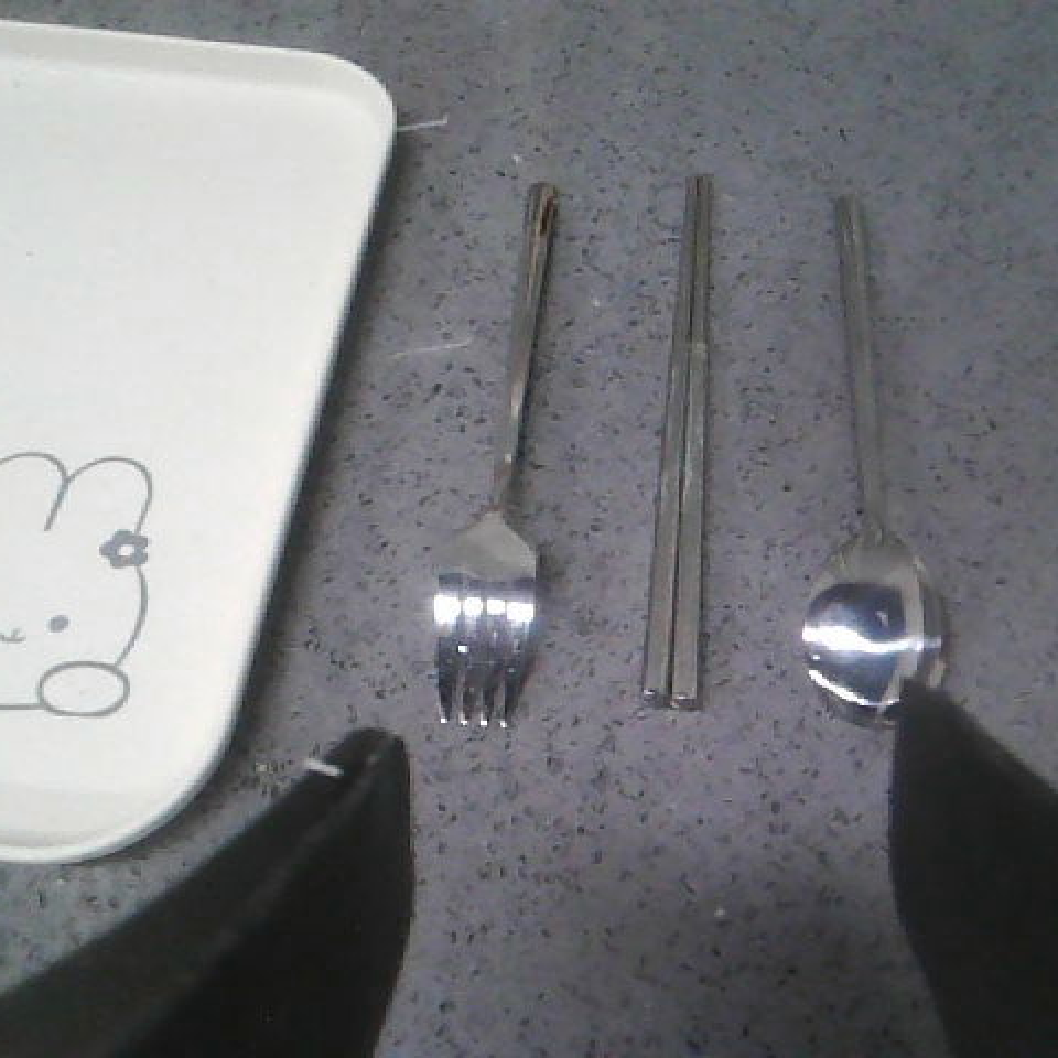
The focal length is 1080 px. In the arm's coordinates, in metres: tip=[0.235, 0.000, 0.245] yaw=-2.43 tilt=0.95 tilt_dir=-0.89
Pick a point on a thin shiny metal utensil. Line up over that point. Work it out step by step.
Thin shiny metal utensil: pixel (876, 629)
Where the gripper would land: (643, 1018)
Offset right in the picture ≈ 0.059 m
Offset up in the picture ≈ 0.087 m
Picture right, in the arm's axes = (cos(yaw), sin(yaw)) = (cos(-2.43), sin(-2.43)) = (-0.757, -0.653)
Picture up, in the arm's axes = (-sin(yaw), cos(yaw)) = (0.653, -0.757)
Move = offset right × picture right + offset up × picture up = 0.059 × (-0.757, -0.653) + 0.087 × (0.653, -0.757) = (0.012, -0.104) m
Target = tip + move = (0.235, 0.000) + (0.012, -0.104) = (0.247, -0.104) m
Length of the move = √(0.012² + (-0.104)²) = 0.105 m
Lined up to begin with (within 0.02 m)? 0.105 ≥ 0.02, so no
